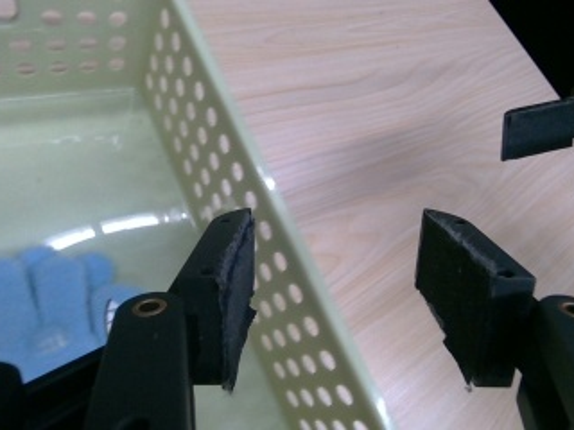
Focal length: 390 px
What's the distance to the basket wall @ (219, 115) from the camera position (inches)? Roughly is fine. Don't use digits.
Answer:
seven inches
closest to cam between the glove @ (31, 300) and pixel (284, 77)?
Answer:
the glove @ (31, 300)
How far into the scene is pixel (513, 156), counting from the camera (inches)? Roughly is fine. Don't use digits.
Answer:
seven inches
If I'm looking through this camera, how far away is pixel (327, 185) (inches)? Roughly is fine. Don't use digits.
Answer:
eleven inches
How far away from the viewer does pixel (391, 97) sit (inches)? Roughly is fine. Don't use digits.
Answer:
fourteen inches
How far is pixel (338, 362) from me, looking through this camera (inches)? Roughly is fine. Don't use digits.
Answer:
six inches
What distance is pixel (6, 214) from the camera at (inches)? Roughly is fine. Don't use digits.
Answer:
eight inches
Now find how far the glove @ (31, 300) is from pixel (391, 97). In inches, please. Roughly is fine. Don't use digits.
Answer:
twelve inches
